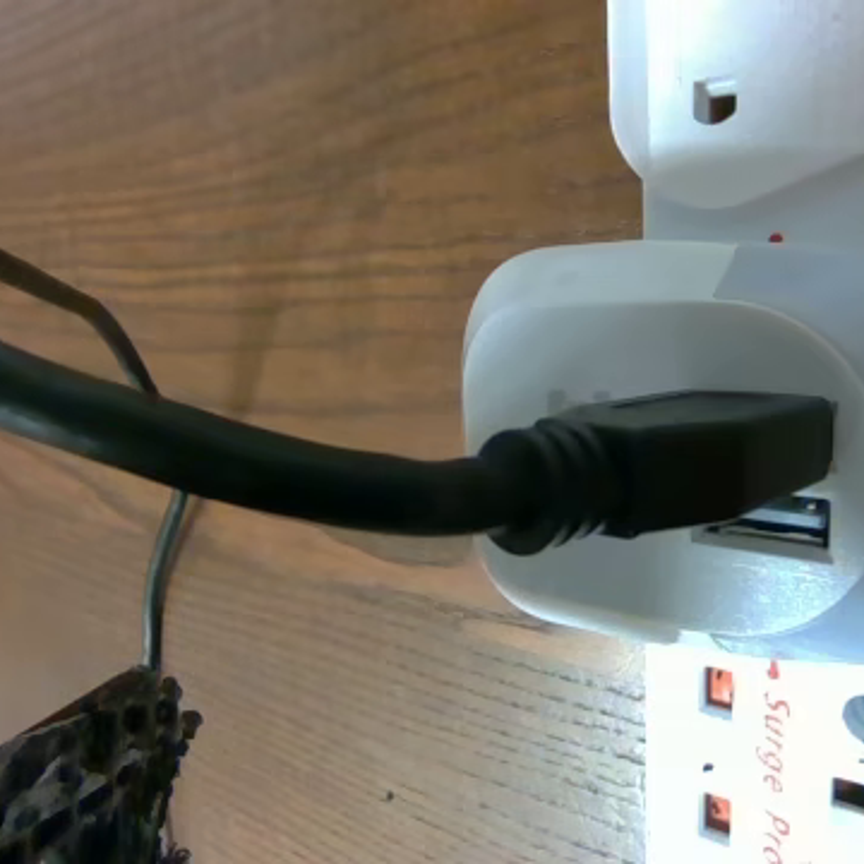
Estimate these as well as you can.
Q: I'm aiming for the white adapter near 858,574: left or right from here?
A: right
